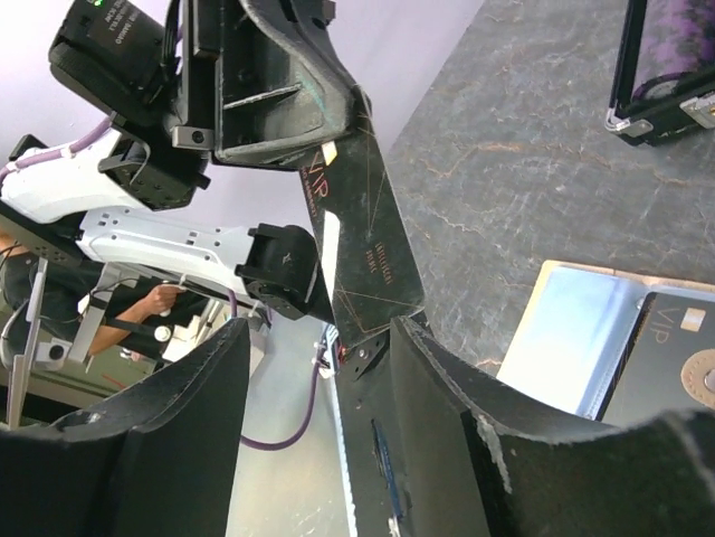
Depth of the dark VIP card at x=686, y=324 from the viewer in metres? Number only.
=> 0.234
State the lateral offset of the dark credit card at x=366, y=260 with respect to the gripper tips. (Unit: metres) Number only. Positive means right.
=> +0.016
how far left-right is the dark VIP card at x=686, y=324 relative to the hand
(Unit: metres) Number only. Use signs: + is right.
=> +0.178
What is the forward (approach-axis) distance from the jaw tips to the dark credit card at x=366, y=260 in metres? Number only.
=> 0.029
